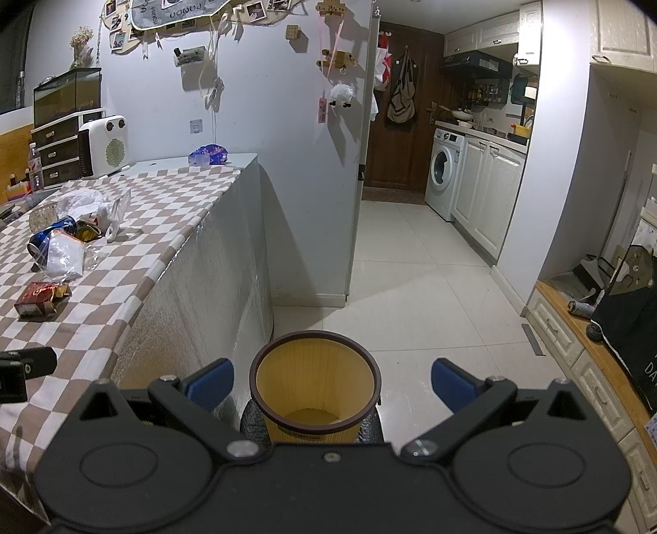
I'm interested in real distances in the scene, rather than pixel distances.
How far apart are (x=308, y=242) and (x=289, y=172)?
0.326m

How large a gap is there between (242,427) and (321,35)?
4.336 ft

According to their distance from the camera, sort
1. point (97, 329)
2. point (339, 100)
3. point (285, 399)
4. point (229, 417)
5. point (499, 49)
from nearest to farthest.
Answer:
1. point (97, 329)
2. point (229, 417)
3. point (285, 399)
4. point (339, 100)
5. point (499, 49)

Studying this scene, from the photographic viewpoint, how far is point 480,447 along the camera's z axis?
2.05 inches

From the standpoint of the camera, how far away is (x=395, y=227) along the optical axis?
2437 mm

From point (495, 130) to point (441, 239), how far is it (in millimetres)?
1224

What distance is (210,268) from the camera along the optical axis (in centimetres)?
56.6

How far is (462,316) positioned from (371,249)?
80.4cm

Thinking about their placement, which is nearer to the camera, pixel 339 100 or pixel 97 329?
pixel 97 329

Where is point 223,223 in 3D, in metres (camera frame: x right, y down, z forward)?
(-0.250, -0.137, 0.640)

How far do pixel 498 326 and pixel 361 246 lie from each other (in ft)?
3.462

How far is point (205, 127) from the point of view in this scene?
102.5 centimetres

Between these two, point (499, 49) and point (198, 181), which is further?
point (499, 49)

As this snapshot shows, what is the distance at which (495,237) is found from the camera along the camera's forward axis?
1.911 meters

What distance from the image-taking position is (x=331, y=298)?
1516 mm

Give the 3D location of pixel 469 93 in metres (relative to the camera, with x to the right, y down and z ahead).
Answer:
(1.473, -2.101, 2.635)

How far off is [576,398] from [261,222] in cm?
119.4

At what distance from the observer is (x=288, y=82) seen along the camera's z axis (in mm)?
957

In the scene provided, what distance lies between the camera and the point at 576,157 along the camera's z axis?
105.2 centimetres

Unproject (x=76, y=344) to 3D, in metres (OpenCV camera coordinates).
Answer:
(-0.277, 0.063, 0.235)

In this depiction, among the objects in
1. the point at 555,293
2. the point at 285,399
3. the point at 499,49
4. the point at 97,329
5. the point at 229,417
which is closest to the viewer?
the point at 97,329

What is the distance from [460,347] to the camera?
52.93 inches

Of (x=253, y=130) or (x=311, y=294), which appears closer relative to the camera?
(x=253, y=130)
